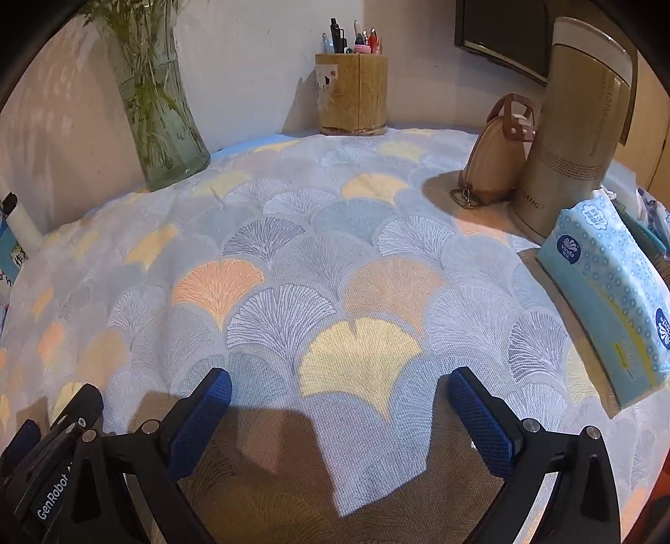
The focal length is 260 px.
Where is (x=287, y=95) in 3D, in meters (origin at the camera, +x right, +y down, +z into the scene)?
(-0.072, -0.291, 0.284)

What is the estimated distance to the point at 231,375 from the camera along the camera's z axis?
0.370ft

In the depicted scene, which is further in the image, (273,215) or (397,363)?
(273,215)

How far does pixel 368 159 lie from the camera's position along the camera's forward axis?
0.23m

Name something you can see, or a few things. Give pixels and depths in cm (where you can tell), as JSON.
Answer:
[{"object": "pen holder", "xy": [351, 96], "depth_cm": 24.0}, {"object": "beige cylindrical appliance", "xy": [574, 134]}, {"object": "blue tissue pack", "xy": [611, 301]}, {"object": "tan pouch", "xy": [498, 154], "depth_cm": 16.0}]

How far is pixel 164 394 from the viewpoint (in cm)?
10.4

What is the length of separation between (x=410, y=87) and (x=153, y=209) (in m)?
0.42

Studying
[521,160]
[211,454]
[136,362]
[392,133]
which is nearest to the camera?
[211,454]

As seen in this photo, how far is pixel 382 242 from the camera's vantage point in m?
0.16

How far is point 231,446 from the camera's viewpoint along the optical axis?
0.09 metres

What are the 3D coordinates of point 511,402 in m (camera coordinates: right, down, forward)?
(0.085, 0.051, 0.097)

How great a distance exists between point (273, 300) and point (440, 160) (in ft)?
0.77

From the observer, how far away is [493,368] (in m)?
0.11

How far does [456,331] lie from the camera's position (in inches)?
4.81

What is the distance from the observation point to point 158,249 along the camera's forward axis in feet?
0.56

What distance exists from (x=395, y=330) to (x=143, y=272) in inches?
7.14

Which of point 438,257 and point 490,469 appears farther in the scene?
point 438,257

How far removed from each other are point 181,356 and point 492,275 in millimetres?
189
